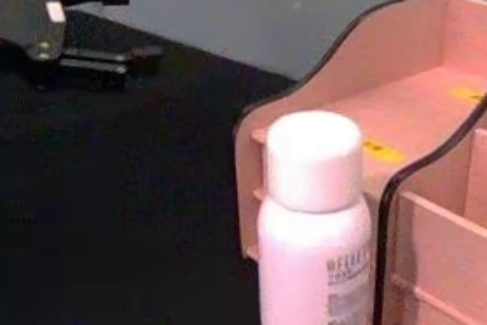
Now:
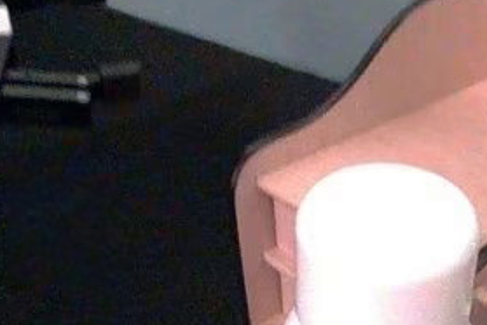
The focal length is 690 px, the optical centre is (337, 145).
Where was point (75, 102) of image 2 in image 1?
[115, 72]
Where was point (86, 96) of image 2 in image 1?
[123, 69]
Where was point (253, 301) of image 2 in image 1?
[244, 228]
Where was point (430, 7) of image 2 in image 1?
[379, 14]
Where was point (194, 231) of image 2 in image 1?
[192, 188]
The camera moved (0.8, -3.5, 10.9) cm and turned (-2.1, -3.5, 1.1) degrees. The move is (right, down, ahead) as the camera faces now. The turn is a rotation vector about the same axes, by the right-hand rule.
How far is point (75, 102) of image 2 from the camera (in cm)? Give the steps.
In image 1: (115, 72)
Lens distortion: small
Without the rotation = (115, 72) rotated by (2.1, 3.5, -1.1) degrees = (158, 52)
Disparity in x = 158 - 75 = 83 px
Pixels from centre = 158 - 337 = -179 px
Depth = (focal length * move right - pixels from centre * move ahead) / disparity = (690 * 0.8 - (-179) * 10.9) / 83 = (552 - (-1951.1)) / 83 = 2503.1 / 83 = 30.2 cm
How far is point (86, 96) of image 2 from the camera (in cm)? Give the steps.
In image 1: (123, 69)
Lens distortion: small
Without the rotation = (123, 69) rotated by (2.1, 3.5, -1.1) degrees = (166, 48)
Disparity in x = 166 - 86 = 80 px
Pixels from centre = 166 - 337 = -171 px
Depth = (focal length * move right - pixels from centre * move ahead) / disparity = (690 * 0.8 - (-171) * 10.9) / 80 = (552 - (-1863.9)) / 80 = 2415.9 / 80 = 30.2 cm
